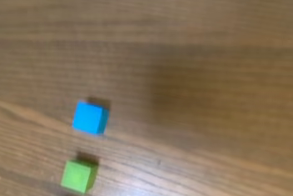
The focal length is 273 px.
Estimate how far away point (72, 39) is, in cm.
30.8
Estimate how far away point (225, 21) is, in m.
0.279
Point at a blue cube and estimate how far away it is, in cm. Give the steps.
Pixel: (90, 118)
Edge pixels: (74, 113), (106, 123)
Apparent size = √((106 − 74)² + (123 − 113)²) = 34 px
Actual size ≈ 3.6 cm
Depth = focal length × actual size ÷ apparent size = 273 × 3.6 ÷ 34 = 28.9 cm
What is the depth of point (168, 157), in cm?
28.4
